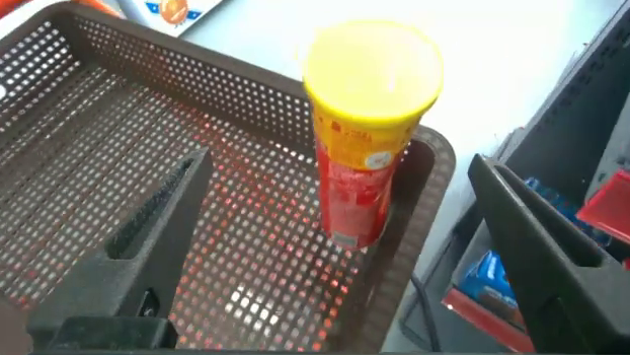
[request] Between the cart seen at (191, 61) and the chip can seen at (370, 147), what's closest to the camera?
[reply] the chip can
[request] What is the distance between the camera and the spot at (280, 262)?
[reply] roughly 35.0 cm
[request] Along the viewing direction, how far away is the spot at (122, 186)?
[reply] roughly 40.8 cm
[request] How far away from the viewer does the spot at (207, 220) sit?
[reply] roughly 37.9 cm
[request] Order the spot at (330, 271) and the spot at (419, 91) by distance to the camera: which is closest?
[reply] the spot at (419, 91)
